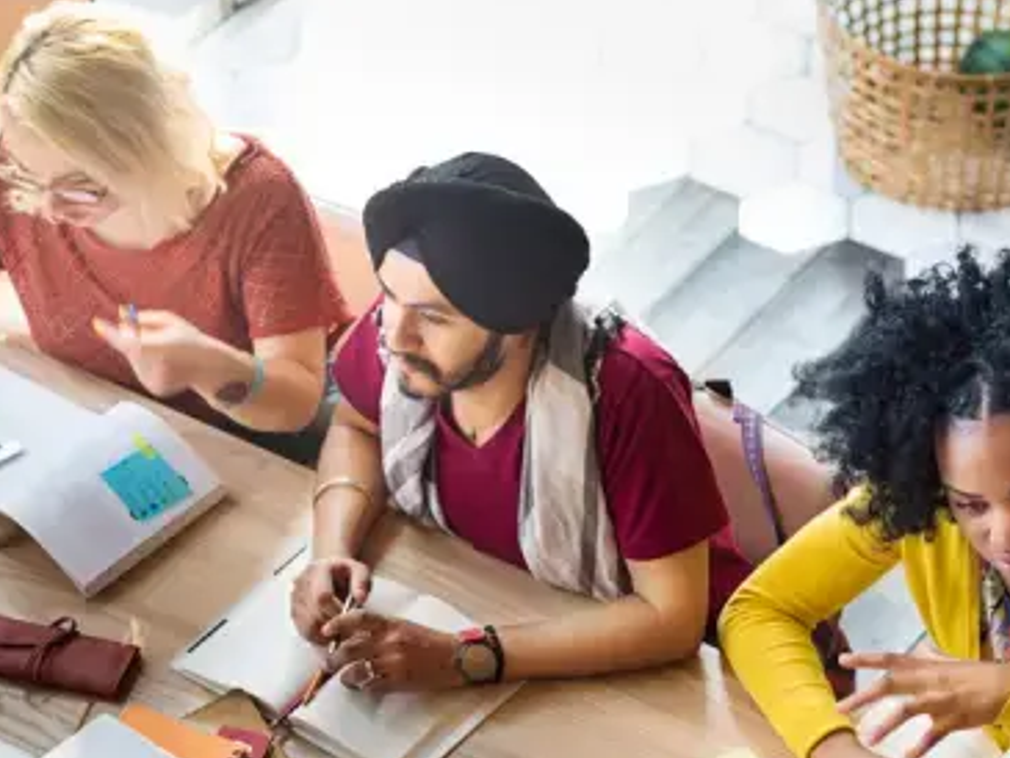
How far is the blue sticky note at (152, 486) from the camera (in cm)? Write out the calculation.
Endpoints: (123, 453), (169, 510)
Physical size: about 9.2 cm
Size in pixels = sqrt((169 - 123)^2 + (510 - 453)^2) = 73 px
Focal length: about 2490 px
Depth = focal length * physical size / size in pixels = 2490 * 9.2 / 73 = 313.8 cm
